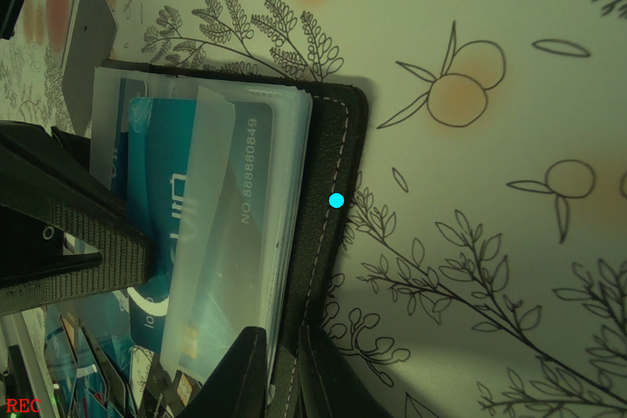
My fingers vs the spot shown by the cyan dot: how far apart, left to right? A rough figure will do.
1 cm right.
